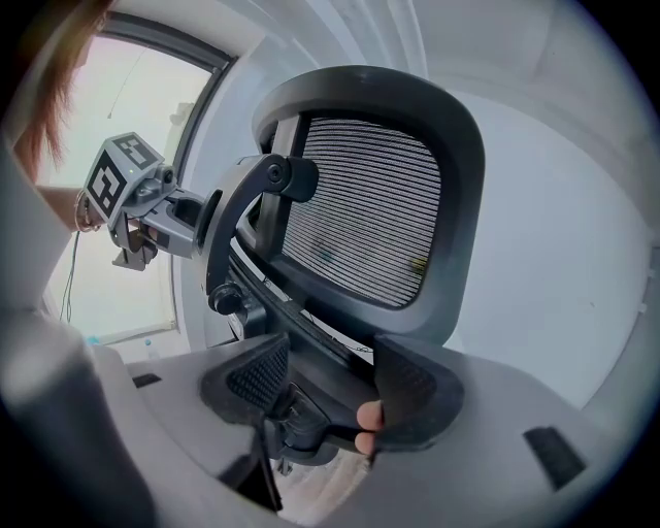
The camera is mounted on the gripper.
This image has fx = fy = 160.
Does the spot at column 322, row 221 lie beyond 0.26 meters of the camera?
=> No
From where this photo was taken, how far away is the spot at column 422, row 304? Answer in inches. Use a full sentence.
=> In camera coordinates, the spot at column 422, row 304 has a depth of 3.4 inches.
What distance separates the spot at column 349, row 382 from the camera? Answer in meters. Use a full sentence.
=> The distance from the camera to the spot at column 349, row 382 is 0.082 meters.
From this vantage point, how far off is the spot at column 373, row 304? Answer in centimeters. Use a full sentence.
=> The spot at column 373, row 304 lies at roughly 9.4 centimeters from the camera.
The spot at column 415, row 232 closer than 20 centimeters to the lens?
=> Yes
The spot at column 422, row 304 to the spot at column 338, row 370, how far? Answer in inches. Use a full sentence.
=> The 3D distance between the spot at column 422, row 304 and the spot at column 338, row 370 comes to 2.6 inches.
